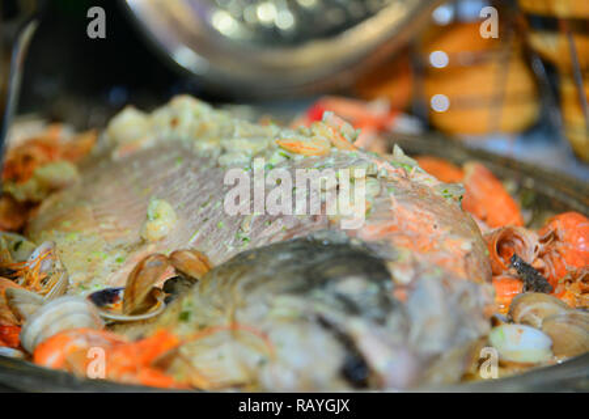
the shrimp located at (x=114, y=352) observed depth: 47 centimetres
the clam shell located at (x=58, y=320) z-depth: 50 centimetres
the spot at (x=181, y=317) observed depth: 47 centimetres
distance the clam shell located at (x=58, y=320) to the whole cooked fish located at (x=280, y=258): 13 centimetres
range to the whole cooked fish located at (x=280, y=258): 47 centimetres
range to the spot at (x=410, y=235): 49 centimetres
